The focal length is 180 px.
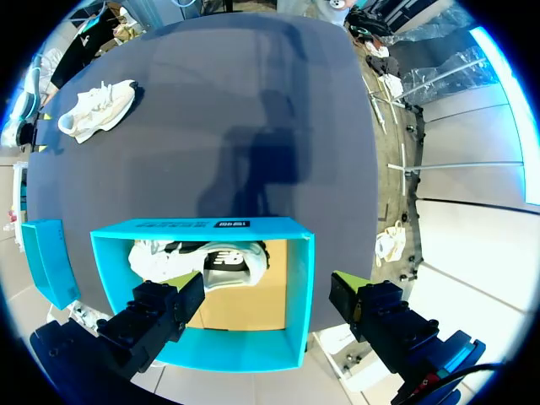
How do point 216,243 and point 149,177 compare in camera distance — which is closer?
point 216,243

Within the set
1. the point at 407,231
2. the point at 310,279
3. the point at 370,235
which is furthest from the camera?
the point at 407,231

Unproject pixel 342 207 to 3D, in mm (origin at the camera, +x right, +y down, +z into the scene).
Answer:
(166, 3, 377)

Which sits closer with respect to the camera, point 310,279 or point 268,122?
point 310,279

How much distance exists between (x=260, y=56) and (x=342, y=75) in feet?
0.73

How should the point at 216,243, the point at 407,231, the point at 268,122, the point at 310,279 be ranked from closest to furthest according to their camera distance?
the point at 310,279 < the point at 216,243 < the point at 268,122 < the point at 407,231

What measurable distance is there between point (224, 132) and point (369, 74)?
67.27 inches

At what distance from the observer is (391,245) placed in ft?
4.00

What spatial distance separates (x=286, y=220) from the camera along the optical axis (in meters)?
0.32

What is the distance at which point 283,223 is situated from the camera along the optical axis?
0.29m

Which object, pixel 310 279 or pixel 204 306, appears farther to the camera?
pixel 204 306

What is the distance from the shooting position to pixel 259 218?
343 mm

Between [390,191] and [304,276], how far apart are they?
139.6 centimetres

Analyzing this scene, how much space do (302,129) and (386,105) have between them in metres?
1.53

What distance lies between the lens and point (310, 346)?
1.14 meters

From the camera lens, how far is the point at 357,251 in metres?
0.39

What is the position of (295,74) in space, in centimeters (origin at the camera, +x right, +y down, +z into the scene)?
(6.5, -31.6, 33.9)

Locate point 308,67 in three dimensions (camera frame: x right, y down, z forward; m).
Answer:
(0.099, -0.348, 0.340)

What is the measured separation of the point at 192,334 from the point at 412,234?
1.87 m

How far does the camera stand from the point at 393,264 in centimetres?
131.2

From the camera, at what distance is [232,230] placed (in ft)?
0.79

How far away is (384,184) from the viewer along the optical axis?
1.22 m

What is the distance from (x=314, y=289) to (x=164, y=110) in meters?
0.55
